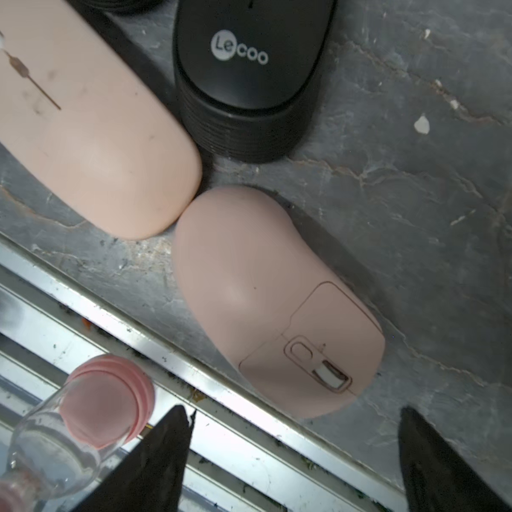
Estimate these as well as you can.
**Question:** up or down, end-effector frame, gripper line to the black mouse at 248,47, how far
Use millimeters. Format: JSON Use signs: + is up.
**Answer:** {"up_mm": 104}

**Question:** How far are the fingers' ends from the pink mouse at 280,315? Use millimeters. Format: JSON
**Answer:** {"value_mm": 34}

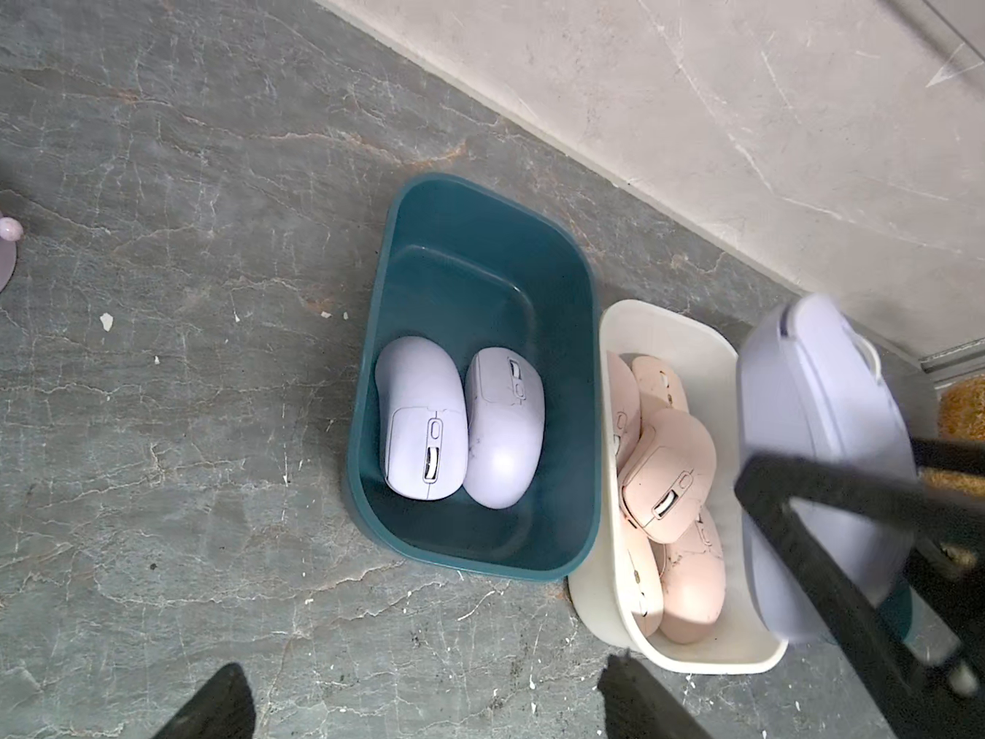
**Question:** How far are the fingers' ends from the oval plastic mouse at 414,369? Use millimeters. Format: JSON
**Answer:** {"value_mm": 242}

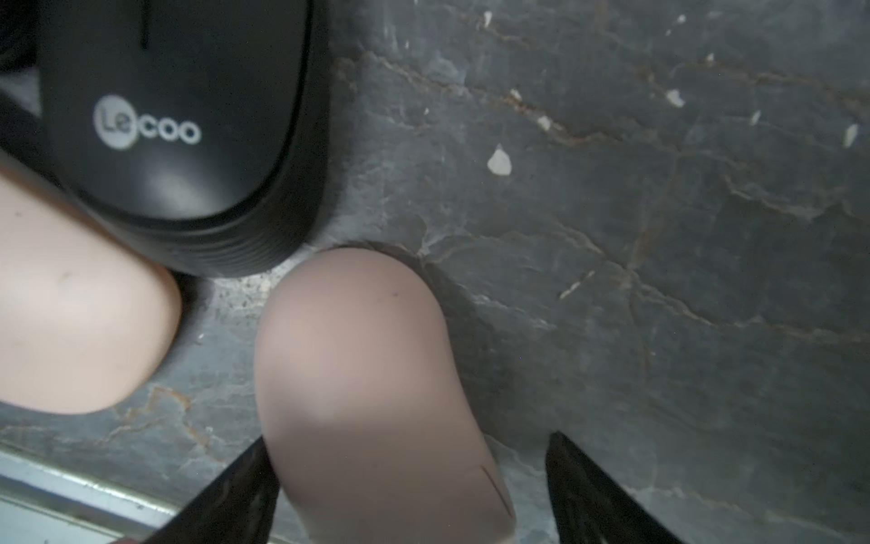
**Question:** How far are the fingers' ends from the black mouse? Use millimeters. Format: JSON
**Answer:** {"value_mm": 103}

